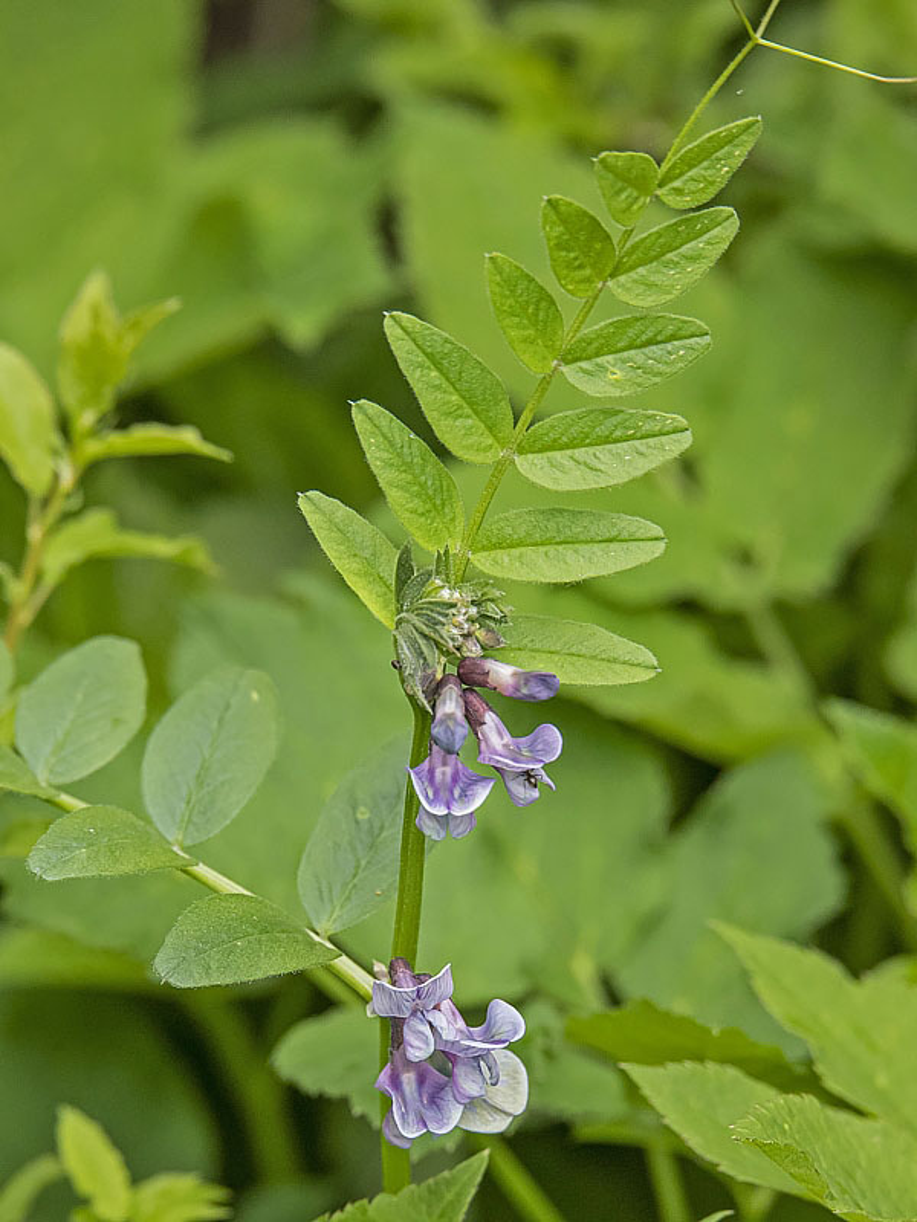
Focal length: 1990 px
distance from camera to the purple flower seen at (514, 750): 240 mm.
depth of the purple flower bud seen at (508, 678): 239 mm.
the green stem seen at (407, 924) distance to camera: 253 mm.
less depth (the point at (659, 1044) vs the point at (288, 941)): The point at (288, 941).
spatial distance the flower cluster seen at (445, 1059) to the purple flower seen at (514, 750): 45 mm.
